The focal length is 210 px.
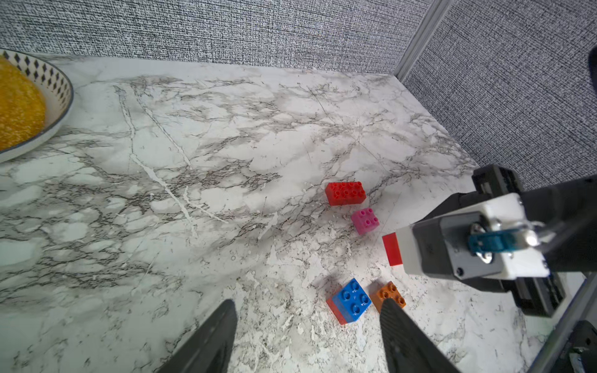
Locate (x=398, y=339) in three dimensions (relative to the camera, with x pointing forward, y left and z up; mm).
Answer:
(73, -33, -49)

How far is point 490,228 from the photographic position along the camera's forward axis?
0.406ft

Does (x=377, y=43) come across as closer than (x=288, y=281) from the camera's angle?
No

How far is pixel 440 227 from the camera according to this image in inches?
4.67

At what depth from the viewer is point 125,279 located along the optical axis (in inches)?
8.42

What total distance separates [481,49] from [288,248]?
0.72 meters

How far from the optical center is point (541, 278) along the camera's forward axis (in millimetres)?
137

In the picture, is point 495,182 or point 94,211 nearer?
point 495,182

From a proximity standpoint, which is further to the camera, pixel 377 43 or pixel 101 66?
pixel 377 43

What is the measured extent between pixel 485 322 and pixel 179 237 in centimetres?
44.0

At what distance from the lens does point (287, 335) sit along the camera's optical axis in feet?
0.75

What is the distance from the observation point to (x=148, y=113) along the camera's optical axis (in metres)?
0.33

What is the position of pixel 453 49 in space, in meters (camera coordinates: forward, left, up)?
(0.619, -0.440, 0.391)

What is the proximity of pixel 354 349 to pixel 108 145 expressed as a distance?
0.40 m

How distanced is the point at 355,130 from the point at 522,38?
46.3 centimetres

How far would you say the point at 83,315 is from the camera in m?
0.19

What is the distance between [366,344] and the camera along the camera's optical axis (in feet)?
0.81

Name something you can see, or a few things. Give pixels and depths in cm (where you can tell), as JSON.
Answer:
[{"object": "orange brick", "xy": [386, 292]}, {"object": "blue brick", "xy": [352, 299], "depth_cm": 23.3}, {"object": "small red brick", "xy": [336, 310], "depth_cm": 24.3}]
